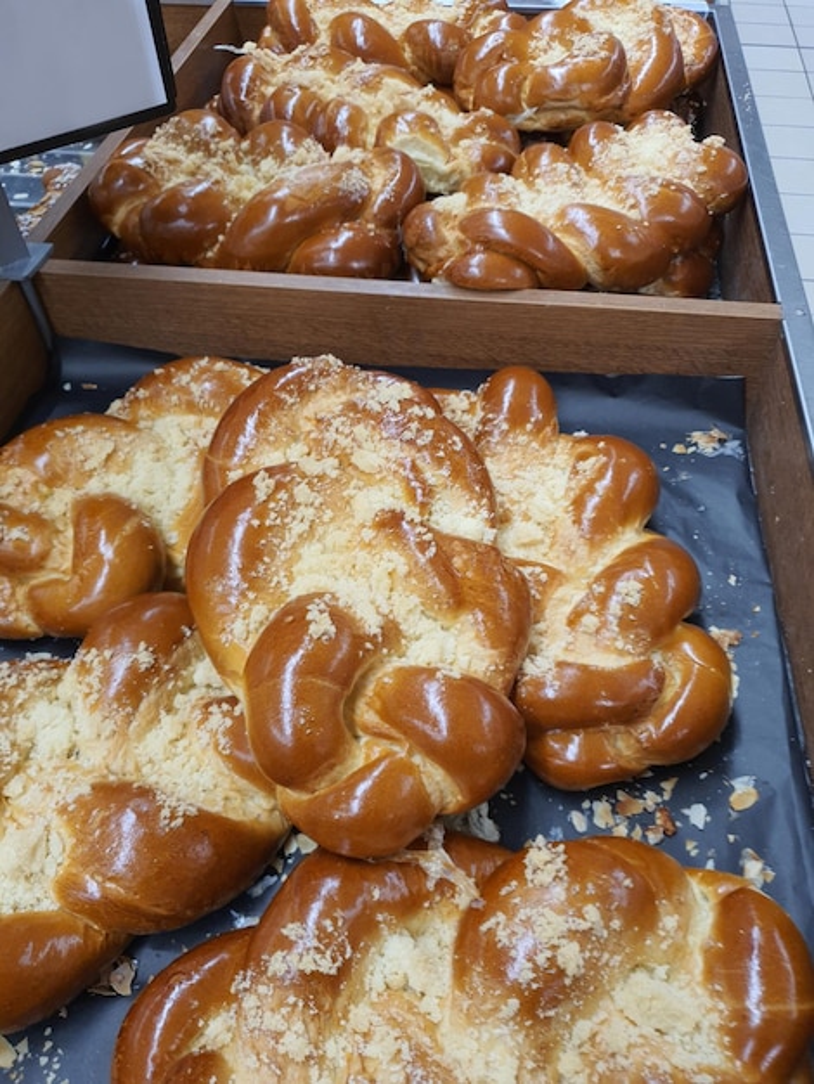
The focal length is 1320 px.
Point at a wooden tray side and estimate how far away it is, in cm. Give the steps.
Location: (407, 322)
Endpoints: (44, 302), (771, 343)
Size in the image = √((771 − 44)² + (343 − 302)²) = 728 px
Actual size ≈ 48.2 cm
Distance from the camera = focal length × actual size ÷ size in the image = 1320 × 48.2 ÷ 728 = 87.4 cm
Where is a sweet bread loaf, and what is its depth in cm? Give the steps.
Location: (361, 603)
Endpoints: (309, 361), (409, 842)
Size in the image = √((409 − 309)² + (842 − 361)²) = 491 px
Actual size ≈ 24.7 cm
Distance from the camera = focal length × actual size ÷ size in the image = 1320 × 24.7 ÷ 491 = 66.4 cm
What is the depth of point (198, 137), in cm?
97.3
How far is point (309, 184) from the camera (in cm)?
89.5
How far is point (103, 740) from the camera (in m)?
0.678
